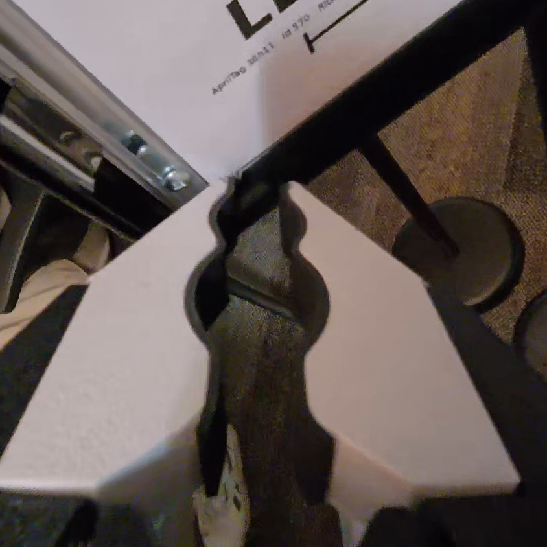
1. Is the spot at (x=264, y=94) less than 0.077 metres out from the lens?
Nope.
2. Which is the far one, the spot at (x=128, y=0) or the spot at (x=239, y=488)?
The spot at (x=239, y=488).
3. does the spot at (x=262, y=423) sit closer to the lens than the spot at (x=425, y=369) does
Nope.
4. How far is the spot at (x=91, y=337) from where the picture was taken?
0.085 metres.
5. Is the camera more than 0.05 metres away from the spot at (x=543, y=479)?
Yep.
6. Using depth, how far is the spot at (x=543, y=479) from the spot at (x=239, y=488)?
1.154 metres.
